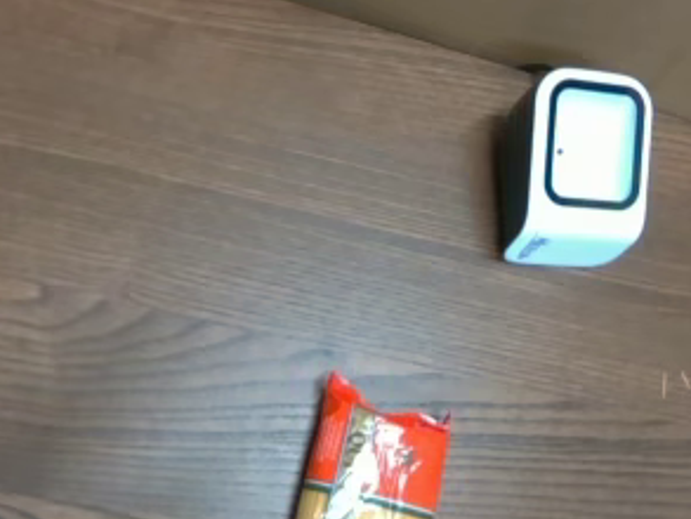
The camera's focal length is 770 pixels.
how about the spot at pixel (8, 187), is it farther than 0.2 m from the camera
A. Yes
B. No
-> A.
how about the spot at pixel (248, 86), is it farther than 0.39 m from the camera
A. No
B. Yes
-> B.
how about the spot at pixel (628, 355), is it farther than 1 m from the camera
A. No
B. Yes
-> A.
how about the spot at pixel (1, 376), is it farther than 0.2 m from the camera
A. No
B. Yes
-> B.
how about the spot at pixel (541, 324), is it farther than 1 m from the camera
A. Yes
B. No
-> B.
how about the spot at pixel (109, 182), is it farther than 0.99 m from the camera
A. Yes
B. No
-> B.
